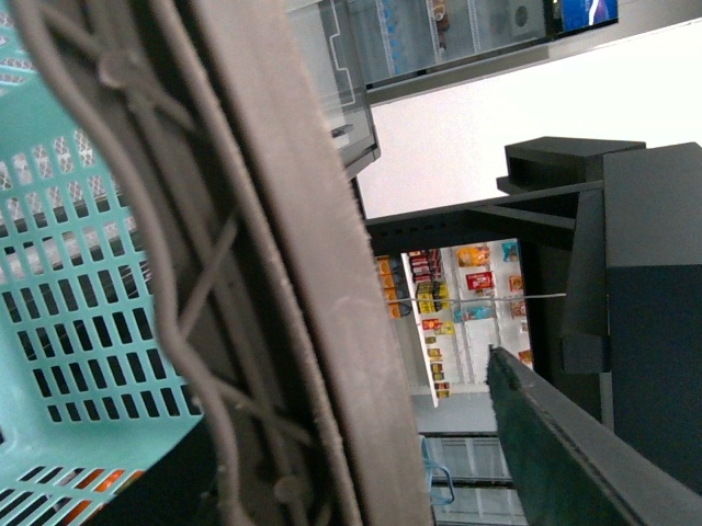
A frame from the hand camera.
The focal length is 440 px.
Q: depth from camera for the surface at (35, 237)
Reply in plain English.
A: Roughly 27.6 cm from the viewpoint.
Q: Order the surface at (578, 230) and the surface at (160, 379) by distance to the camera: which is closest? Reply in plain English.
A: The surface at (160, 379), I think.
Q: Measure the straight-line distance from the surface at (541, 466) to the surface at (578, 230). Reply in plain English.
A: roughly 46.1 cm
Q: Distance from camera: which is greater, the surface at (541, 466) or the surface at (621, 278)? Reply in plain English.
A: That would be the surface at (621, 278).
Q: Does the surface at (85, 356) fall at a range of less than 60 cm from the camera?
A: Yep
